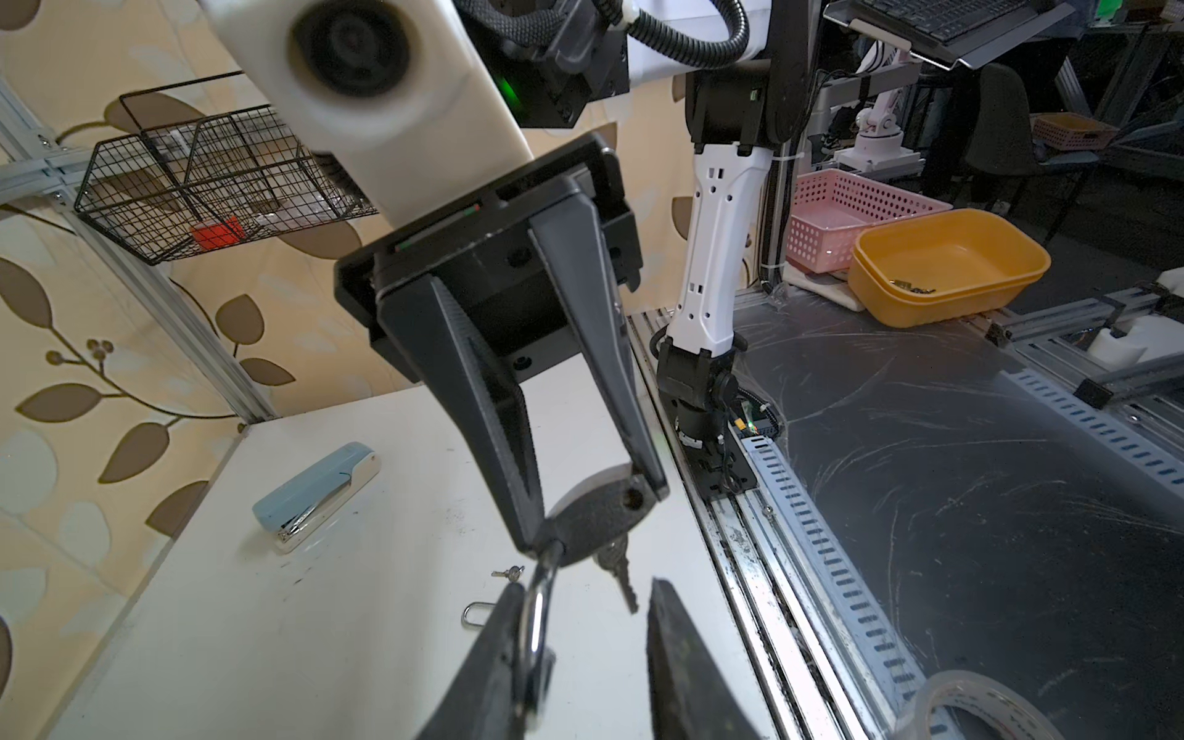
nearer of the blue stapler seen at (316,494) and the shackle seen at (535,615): the shackle
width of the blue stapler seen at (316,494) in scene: 2.7 inches
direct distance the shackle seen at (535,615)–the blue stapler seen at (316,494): 23.2 inches
